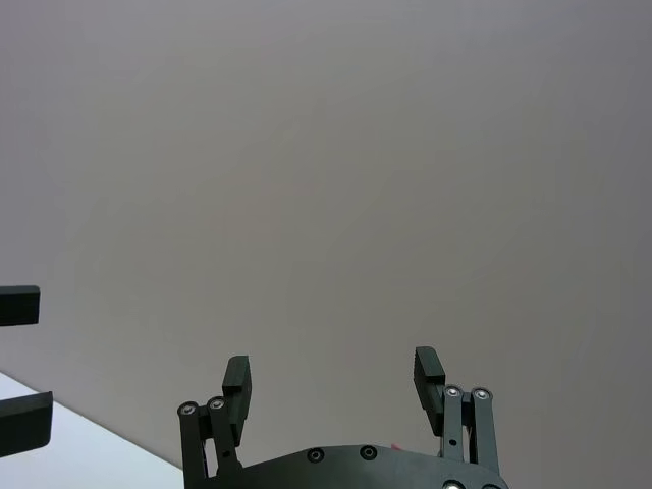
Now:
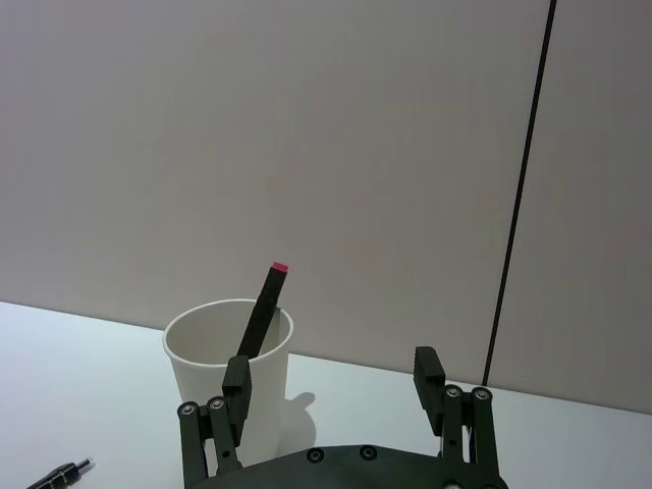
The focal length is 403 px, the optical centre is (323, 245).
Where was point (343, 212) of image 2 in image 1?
[480, 377]
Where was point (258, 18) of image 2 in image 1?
[425, 117]
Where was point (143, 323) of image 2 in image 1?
[155, 445]
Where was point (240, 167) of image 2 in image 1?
[350, 284]
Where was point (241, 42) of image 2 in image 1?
[396, 139]
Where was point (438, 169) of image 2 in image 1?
[644, 356]
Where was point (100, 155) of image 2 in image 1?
[180, 228]
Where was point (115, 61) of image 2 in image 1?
[236, 132]
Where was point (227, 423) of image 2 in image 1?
on the gripper
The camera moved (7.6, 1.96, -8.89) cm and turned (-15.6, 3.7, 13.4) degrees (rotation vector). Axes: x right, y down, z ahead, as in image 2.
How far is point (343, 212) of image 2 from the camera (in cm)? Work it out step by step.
In image 1: (480, 377)
Lens distortion: small
Corrected for the turn = (480, 377) rotated by (15.6, -3.7, -13.4) degrees = (458, 228)
Shift in x = 458 − 343 = 115 px
Pixels from centre = 458 − 323 = 135 px
Depth = (focal length × move right − pixels from centre × move ahead) / shift = (403 × 7.6 − 135 × (-8.89)) / 115 = (3062.8 − (-1200.15)) / 115 = 4262.95 / 115 = 37.1 cm
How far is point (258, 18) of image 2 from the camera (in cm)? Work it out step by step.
In image 1: (425, 117)
Lens distortion: small
Corrected for the turn = (425, 117) rotated by (15.6, -3.7, -13.4) degrees = (360, -36)
Shift in x = 360 − 258 = 102 px
Pixels from centre = 360 − 323 = 37 px
Depth = (focal length × move right − pixels from centre × move ahead) / shift = (403 × 7.6 − 37 × (-8.89)) / 102 = (3062.8 − (-328.93)) / 102 = 3391.73 / 102 = 33.3 cm
